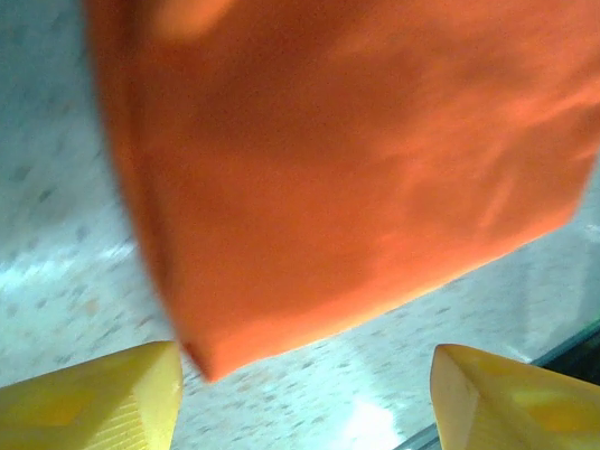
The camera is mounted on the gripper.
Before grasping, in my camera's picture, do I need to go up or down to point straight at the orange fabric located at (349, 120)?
Up
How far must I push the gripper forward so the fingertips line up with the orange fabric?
6.3 centimetres
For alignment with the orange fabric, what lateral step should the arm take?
1.3 centimetres to the right
